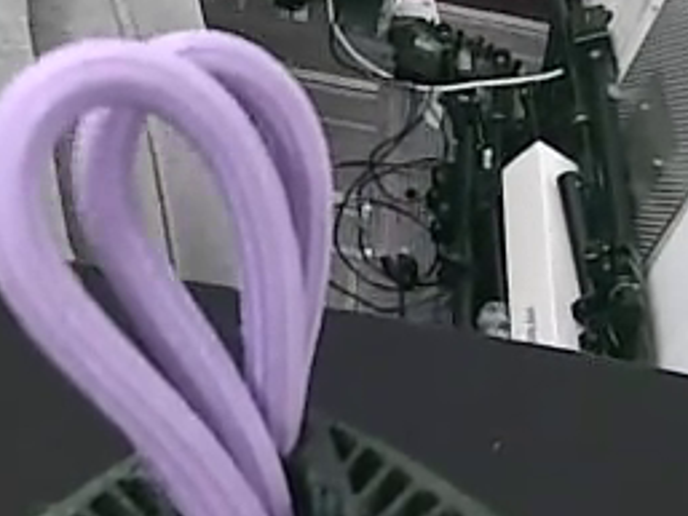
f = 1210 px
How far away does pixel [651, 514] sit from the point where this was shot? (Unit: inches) ~18.2 in
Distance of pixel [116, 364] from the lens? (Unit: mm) ~112 mm
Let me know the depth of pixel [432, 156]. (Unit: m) ~1.636 m
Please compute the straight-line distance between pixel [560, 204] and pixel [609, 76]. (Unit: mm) ~252 mm
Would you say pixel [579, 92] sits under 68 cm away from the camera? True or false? false
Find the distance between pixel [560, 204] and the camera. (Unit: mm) ~1354 mm
